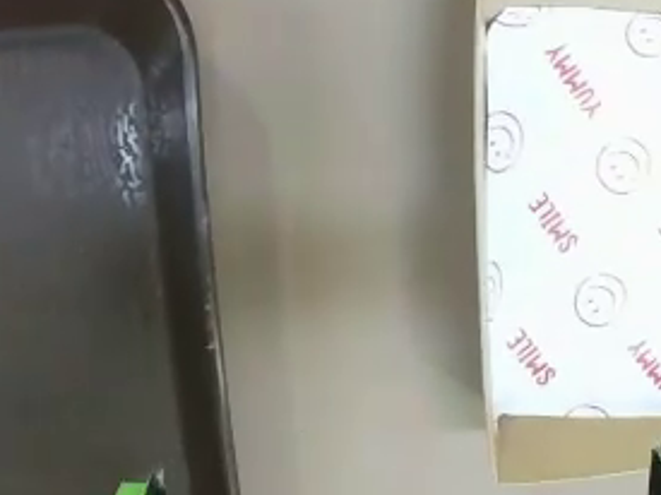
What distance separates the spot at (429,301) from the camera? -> 26.6 centimetres
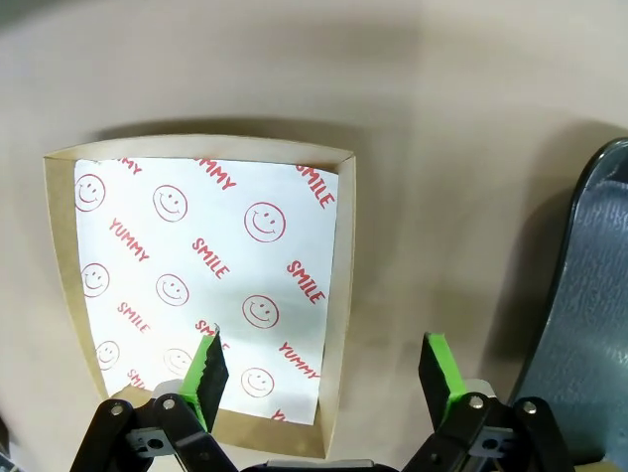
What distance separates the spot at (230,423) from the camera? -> 17.0 centimetres
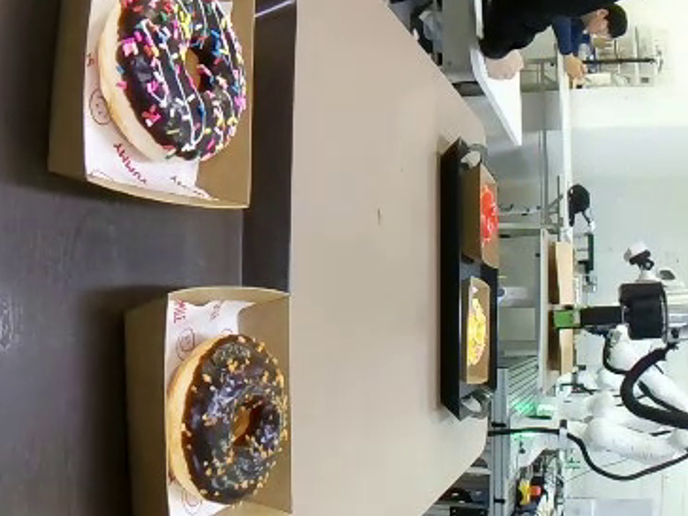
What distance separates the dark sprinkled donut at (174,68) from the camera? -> 30.7 centimetres
